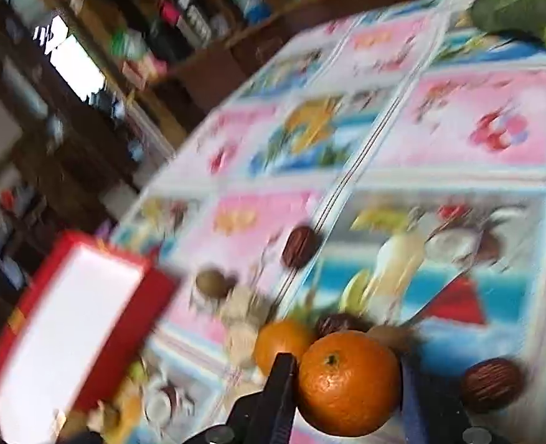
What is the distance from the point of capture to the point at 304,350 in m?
0.16

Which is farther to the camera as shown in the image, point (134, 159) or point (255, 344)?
point (134, 159)

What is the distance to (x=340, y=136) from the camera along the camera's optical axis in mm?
315

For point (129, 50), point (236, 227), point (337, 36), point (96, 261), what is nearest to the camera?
point (236, 227)

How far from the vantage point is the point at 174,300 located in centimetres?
28.9

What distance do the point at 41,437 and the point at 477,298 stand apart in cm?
36.5

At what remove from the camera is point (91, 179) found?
381.8cm

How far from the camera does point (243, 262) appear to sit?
0.27 metres

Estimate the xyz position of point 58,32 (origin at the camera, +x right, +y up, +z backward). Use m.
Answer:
(-3.005, 2.592, -4.136)

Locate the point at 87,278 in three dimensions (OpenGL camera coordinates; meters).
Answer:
(-0.215, -0.056, -0.400)

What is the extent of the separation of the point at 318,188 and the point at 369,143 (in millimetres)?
54

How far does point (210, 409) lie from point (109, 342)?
103mm

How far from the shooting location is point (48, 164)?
113.9cm

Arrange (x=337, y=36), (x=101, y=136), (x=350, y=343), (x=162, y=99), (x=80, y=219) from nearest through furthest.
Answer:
(x=350, y=343), (x=337, y=36), (x=80, y=219), (x=162, y=99), (x=101, y=136)

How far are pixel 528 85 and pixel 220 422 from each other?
0.31 metres

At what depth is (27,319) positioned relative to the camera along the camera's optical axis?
40.9cm

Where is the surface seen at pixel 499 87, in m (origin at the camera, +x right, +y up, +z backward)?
(0.169, 0.111, -0.247)

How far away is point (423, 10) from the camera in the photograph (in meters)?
0.41

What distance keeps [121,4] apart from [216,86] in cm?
96.5

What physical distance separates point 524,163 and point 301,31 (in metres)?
1.39

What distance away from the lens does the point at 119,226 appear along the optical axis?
451mm

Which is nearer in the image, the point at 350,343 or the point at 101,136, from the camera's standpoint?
the point at 350,343

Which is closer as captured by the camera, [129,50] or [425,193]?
[425,193]
